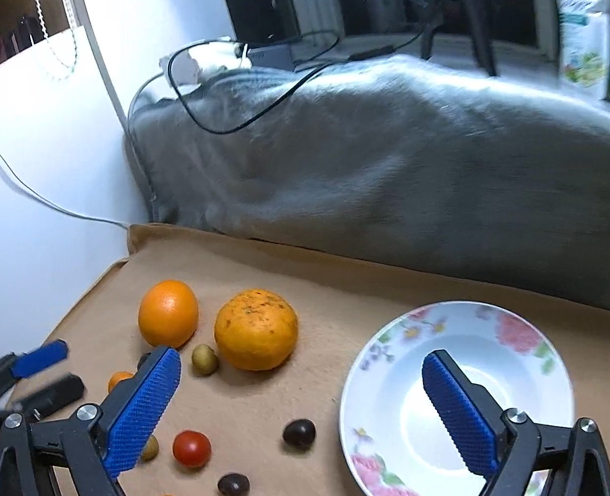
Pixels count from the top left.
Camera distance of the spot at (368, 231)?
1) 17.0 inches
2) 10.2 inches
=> 2)
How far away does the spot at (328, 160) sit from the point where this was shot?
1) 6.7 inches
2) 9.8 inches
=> 2)
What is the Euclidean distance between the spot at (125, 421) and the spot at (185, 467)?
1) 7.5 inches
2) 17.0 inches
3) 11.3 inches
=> 1)
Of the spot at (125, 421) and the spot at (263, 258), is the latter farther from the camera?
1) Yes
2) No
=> 1)
